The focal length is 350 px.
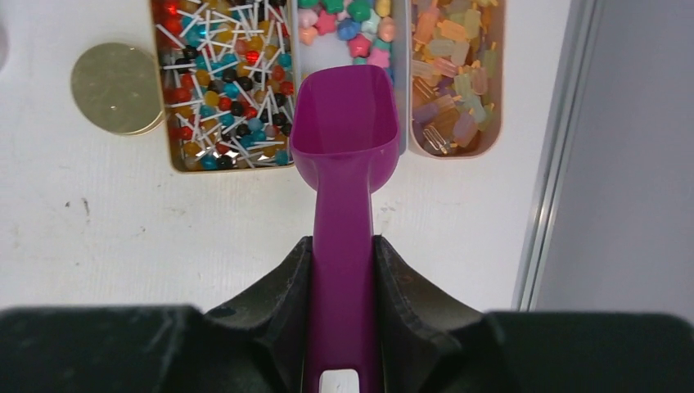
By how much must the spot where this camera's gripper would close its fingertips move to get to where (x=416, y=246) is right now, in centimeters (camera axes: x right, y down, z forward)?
(8.1, 3.7, 26.1)

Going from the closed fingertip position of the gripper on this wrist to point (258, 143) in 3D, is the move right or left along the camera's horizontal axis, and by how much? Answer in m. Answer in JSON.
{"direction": "left", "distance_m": 0.086}

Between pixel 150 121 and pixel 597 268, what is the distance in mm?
513

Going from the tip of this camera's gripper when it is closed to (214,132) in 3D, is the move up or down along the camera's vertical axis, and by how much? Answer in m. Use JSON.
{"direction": "up", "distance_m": 0.083}

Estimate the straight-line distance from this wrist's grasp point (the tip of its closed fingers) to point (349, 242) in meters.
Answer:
0.030

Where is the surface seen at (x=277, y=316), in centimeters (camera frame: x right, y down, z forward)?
(-1.4, 2.3, 6.9)

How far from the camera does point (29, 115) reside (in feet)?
1.059

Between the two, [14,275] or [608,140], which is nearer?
[14,275]

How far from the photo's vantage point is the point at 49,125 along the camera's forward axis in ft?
1.073

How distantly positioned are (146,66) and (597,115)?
0.510m

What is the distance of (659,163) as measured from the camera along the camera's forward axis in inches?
14.24

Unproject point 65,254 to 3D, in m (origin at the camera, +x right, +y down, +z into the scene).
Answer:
(-0.279, 0.054, 0.346)

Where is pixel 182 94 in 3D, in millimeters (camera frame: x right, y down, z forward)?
(-153, -98, 326)

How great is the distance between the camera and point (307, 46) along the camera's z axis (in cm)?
35.0

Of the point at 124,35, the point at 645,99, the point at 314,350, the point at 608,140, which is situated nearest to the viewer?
the point at 314,350

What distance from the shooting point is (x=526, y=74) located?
1.317 feet

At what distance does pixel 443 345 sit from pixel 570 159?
1.619 ft

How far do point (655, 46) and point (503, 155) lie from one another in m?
0.190

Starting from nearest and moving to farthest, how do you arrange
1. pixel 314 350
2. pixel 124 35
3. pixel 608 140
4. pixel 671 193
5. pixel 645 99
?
1. pixel 314 350
2. pixel 124 35
3. pixel 671 193
4. pixel 645 99
5. pixel 608 140

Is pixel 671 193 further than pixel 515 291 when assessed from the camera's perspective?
No

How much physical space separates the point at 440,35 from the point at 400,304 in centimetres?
34.0

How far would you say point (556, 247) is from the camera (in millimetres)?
467

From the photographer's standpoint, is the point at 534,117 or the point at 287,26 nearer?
the point at 287,26

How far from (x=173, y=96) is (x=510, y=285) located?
0.434 metres

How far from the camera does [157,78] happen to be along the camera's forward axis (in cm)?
29.8

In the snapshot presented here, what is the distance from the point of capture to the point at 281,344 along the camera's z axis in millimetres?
64

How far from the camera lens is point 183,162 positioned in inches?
13.18
